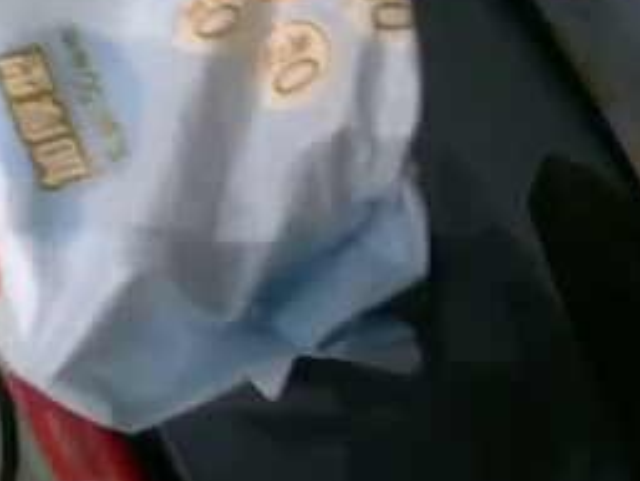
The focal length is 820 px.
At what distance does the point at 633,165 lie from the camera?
21.7cm

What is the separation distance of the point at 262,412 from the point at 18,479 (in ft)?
2.821

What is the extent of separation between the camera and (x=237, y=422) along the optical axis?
0.659ft

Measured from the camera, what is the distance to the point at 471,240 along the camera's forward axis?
21.3cm

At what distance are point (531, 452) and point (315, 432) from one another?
5.0 cm

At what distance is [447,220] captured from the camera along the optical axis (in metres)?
0.212

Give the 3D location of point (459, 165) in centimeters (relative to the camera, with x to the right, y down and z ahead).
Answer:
(3.3, -1.8, 21.5)

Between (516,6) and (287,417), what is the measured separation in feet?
0.401

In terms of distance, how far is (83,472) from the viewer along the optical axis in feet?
0.656

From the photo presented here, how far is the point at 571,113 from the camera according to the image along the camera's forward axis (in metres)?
0.227

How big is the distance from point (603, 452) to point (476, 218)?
61 millimetres

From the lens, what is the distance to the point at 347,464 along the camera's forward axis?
0.202m

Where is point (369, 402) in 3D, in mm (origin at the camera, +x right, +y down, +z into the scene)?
(10, 38, 204)

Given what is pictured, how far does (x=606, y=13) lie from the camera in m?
0.202

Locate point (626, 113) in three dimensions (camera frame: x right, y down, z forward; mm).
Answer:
(69, -30, 210)

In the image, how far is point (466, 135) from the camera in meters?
0.217
